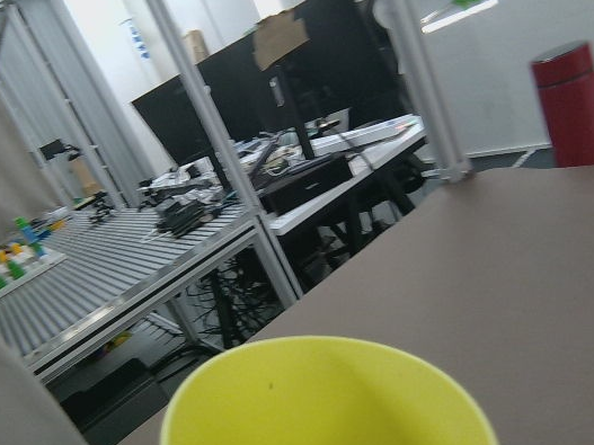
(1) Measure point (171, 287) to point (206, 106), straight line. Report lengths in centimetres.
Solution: Straight-line distance, point (171, 287) to point (206, 106): 43.6 cm.
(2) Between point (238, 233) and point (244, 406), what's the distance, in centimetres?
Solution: Taking depth into account, point (238, 233) and point (244, 406) are 114.5 cm apart.
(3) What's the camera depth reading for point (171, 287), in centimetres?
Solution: In this image, the depth of point (171, 287) is roughly 118.0 cm.
